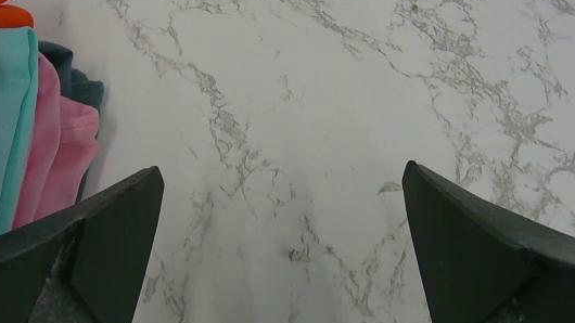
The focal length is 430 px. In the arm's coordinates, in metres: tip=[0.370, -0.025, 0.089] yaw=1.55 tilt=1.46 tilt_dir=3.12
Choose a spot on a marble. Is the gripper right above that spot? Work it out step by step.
Marble: at (297, 29)
Where the gripper would land: (282, 244)
Error right in the image ≈ 0.010 m
Error up in the image ≈ 0.143 m
Image right, in the arm's axes = (cos(yaw), sin(yaw)) = (cos(1.55), sin(1.55)) = (0.021, 1.000)
Image up, in the arm's axes = (-sin(yaw), cos(yaw)) = (-1.000, 0.021)
Move = error right * image right + error up * image up = 0.010 * (0.021, 1.000) + 0.143 * (-1.000, 0.021) = (-0.143, 0.013) m
New position = tip + move = (0.370, -0.025) + (-0.143, 0.013) = (0.227, -0.012) m
Length of the move = sqrt((-0.143)^2 + 0.013^2) = 0.144 m
Lined up (within 0.02 m)? 0.144 >= 0.02, so no
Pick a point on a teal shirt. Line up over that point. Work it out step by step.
Teal shirt: at (3, 79)
Where the gripper would land: (282, 244)
Error right in the image ≈ -0.117 m
Error up in the image ≈ 0.047 m
Image right, in the arm's axes = (cos(yaw), sin(yaw)) = (cos(1.55), sin(1.55)) = (0.021, 1.000)
Image up, in the arm's axes = (-sin(yaw), cos(yaw)) = (-1.000, 0.021)
Move = error right * image right + error up * image up = -0.117 * (0.021, 1.000) + 0.047 * (-1.000, 0.021) = (-0.049, -0.116) m
New position = tip + move = (0.370, -0.025) + (-0.049, -0.116) = (0.321, -0.141) m
Length of the move = sqrt((-0.049)^2 + (-0.116)^2) = 0.126 m
Lined up to begin with (within 0.02 m)? 0.126 >= 0.02, so no
